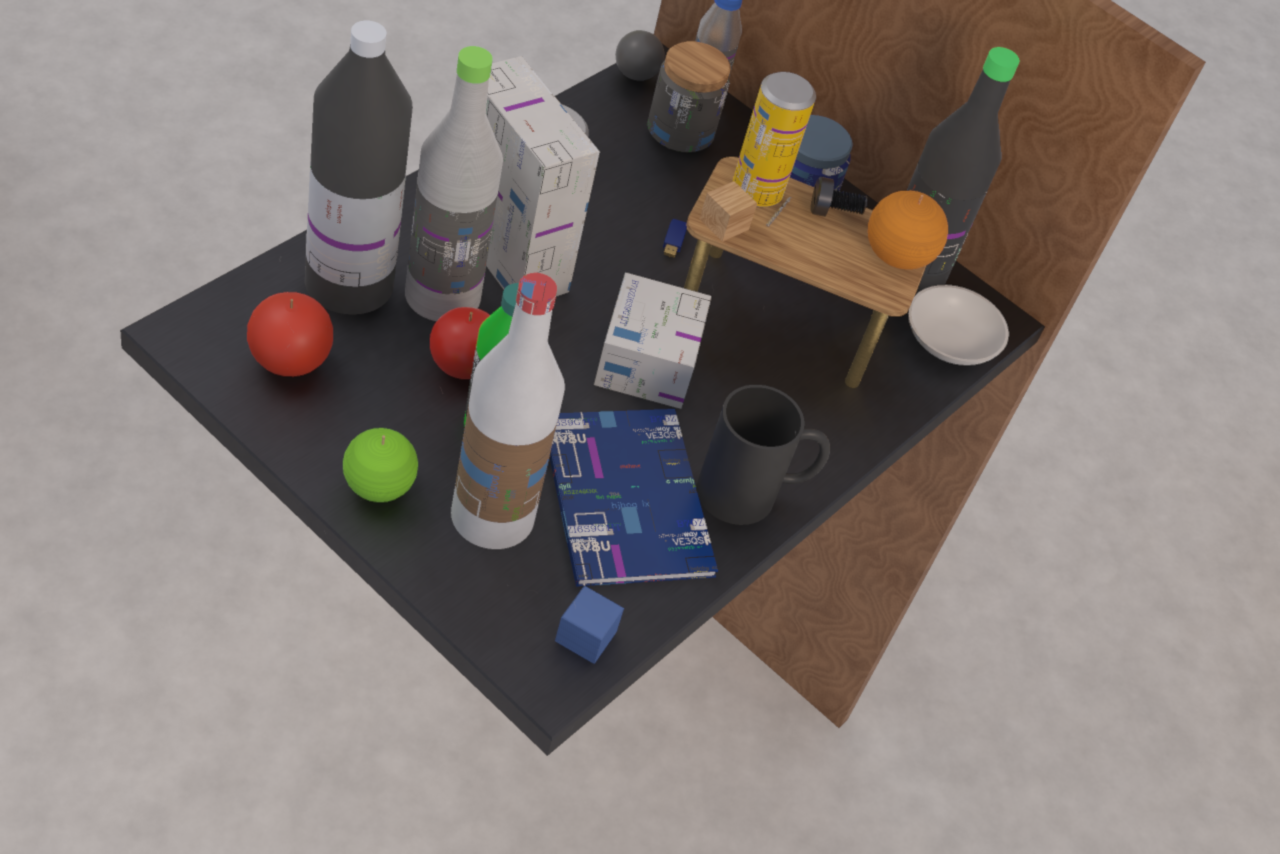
Given the book at x=629, y=498 and the ball at x=639, y=55, the farther one from the lens is the ball.
Given the bolt at x=834, y=199 and the point at x=141, y=89, the farther one from the lens is the point at x=141, y=89.
Given the bowl at x=957, y=325 and the point at x=292, y=689, the farther one from the lens is the point at x=292, y=689.
Given the point at x=869, y=654 and the point at x=716, y=129, the farther one from the lens is the point at x=869, y=654.
Given the point at x=164, y=25 and the point at x=517, y=151, the farther one from the lens is the point at x=164, y=25.
